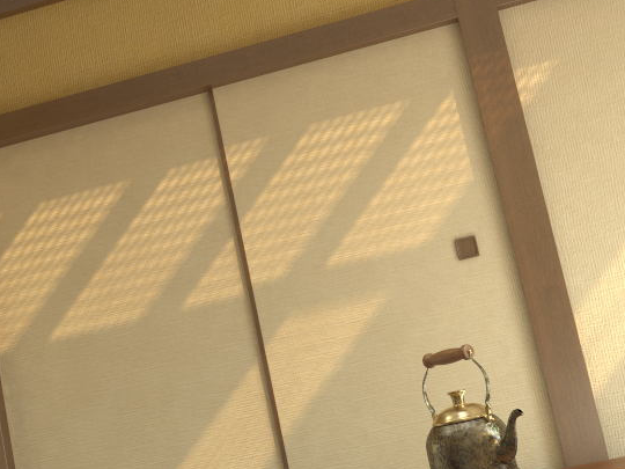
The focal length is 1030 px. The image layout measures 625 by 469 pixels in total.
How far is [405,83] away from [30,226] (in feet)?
6.75

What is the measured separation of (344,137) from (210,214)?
0.78 metres

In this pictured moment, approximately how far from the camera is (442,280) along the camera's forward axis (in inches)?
190

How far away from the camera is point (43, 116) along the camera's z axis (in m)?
5.29

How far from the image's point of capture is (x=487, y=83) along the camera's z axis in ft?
15.8

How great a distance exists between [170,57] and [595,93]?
6.94 ft

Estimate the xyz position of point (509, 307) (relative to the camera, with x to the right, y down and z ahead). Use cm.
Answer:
(92, 34, 475)

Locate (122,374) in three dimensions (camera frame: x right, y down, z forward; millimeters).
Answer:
(-948, 698, 5148)

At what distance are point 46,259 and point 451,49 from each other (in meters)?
2.31

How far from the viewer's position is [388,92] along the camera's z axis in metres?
4.99

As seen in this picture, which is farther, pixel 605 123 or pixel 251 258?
pixel 251 258

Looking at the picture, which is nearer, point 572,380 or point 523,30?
point 572,380

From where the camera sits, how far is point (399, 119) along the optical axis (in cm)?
496

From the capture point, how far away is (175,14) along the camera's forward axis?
5275 mm

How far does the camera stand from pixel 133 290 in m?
5.19

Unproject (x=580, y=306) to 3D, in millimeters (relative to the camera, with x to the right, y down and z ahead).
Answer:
(1231, 330, 4673)

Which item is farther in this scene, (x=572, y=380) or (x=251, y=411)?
(x=251, y=411)

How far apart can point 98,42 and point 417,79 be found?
1672mm

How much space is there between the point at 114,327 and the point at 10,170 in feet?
3.30

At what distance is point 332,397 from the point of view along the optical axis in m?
4.88

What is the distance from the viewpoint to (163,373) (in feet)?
16.7
